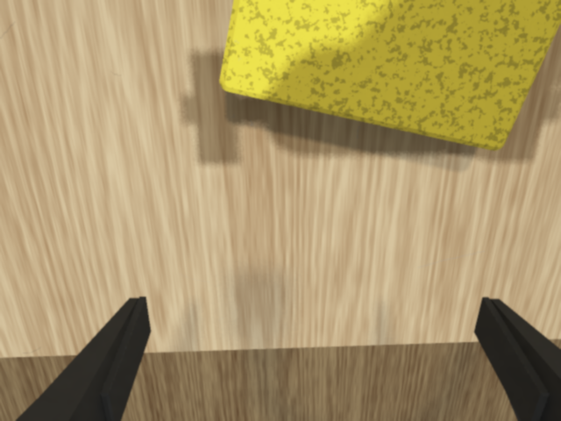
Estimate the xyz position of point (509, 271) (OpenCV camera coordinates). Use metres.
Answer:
(0.111, 0.030, 0.237)

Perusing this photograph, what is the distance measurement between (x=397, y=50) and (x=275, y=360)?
1.133 meters

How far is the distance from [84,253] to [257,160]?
9.2 cm

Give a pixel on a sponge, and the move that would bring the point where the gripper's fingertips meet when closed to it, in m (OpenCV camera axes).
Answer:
[394, 60], offset (0.029, -0.076, 0.036)

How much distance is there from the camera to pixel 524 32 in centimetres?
15.8

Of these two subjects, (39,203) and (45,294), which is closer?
(39,203)

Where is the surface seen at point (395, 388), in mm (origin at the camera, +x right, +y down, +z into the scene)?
(299, 461, 1269)

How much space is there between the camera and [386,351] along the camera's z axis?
3.966 feet

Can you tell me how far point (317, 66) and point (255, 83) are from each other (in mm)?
21

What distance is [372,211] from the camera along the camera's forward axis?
21.9cm

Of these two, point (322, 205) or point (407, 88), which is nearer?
point (407, 88)

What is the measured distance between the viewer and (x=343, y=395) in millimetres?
1274

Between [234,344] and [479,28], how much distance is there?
0.596 feet

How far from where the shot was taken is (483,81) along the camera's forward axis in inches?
6.51

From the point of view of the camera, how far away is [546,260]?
235 millimetres

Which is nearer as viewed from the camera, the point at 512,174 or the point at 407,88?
the point at 407,88

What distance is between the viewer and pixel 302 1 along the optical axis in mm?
152

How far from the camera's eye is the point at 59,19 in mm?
178
